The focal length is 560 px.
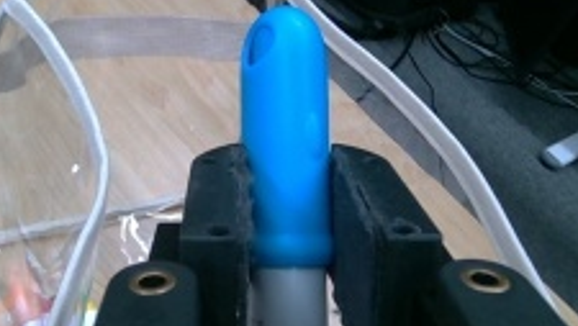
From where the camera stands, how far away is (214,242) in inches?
2.77

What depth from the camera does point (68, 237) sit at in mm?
383

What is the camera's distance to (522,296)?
0.220 feet

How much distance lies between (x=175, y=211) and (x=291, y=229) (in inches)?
13.39

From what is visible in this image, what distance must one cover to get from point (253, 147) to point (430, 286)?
0.04 meters

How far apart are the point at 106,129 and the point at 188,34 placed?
16.8 cm

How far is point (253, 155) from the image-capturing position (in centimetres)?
9.7

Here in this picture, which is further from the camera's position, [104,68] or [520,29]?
[520,29]

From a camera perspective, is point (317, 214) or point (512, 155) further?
point (512, 155)

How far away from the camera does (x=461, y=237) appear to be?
1.625 ft

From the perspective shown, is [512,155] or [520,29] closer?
[512,155]

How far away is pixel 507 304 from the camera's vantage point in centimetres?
6.6

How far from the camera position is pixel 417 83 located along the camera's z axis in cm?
174.9

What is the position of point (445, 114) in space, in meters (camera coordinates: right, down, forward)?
(0.458, -0.145, 1.693)

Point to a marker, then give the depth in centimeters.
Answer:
[283, 137], 9.6 centimeters

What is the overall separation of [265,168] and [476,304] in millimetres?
42

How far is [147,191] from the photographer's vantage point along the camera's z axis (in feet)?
1.41

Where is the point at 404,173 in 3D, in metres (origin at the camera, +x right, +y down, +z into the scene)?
(0.105, 0.009, 0.528)
